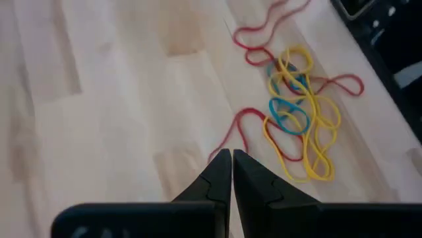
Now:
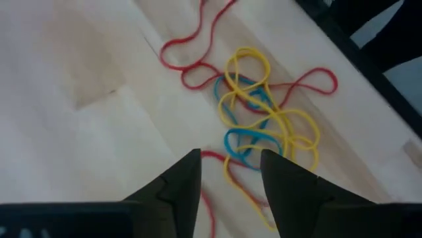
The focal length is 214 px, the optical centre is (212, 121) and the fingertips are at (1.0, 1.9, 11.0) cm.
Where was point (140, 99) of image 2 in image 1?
[213, 61]
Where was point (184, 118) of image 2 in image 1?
[242, 82]
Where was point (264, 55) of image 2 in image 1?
[309, 54]
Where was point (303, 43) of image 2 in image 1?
[343, 54]
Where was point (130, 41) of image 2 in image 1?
[214, 21]
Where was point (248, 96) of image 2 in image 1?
[292, 78]
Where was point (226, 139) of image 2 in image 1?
[270, 102]
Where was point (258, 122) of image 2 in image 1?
[295, 98]
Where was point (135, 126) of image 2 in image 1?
[206, 78]
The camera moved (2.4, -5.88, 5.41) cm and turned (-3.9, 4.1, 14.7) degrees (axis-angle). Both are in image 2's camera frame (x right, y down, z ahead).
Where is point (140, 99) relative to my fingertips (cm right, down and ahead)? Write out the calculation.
In image 1: (213, 61)
Lens distortion: small
Corrected for the turn = (213, 61) rotated by (3.9, -4.1, -14.7) degrees = (180, 49)
Parallax in y = 49 - 99 = -50 px
Pixels from centre = 49 - 121 = -72 px
Depth = (focal length * move down - pixels from centre * move ahead) / parallax = (214 * (-5.88) - (-72) * 5.41) / (-50) = (-1258.32 - (-389.52)) / (-50) = -868.8 / (-50) = 17.4 cm
Right of the camera = (x - centre x) * depth / focal length = (140 - 212) * 17.4 / 214 = -5.9 cm
Down from the camera = (y - centre y) * depth / focal length = (99 - 121) * 17.4 / 214 = -1.8 cm
From the fingertips = (right, down, depth) - fingertips = (-5.9, -1.8, 17.4) - (1.0, 1.9, 11.0) = (-6.9, -3.7, 6.4) cm
Would closing now pinch that exact spot? no
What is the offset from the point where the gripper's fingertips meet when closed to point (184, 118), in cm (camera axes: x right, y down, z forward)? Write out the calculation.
In image 1: (242, 82)
Lens distortion: small
Corrected for the turn = (242, 82) rotated by (3.9, -4.1, -14.7) degrees = (214, 63)
Parallax in y = 63 - 118 = -55 px
Pixels from centre = 63 - 121 = -58 px
Depth = (focal length * move down - pixels from centre * move ahead) / parallax = (214 * (-5.88) - (-58) * 5.41) / (-55) = (-1258.32 - (-313.78)) / (-55) = -944.54 / (-55) = 17.2 cm
Right of the camera = (x - centre x) * depth / focal length = (184 - 212) * 17.2 / 214 = -2.3 cm
Down from the camera = (y - centre y) * depth / focal length = (118 - 121) * 17.2 / 214 = -0.2 cm
From the fingertips = (right, down, depth) - fingertips = (-2.3, -0.2, 17.2) - (1.0, 1.9, 11.0) = (-3.3, -2.1, 6.2) cm
Would closing now pinch that exact spot? no
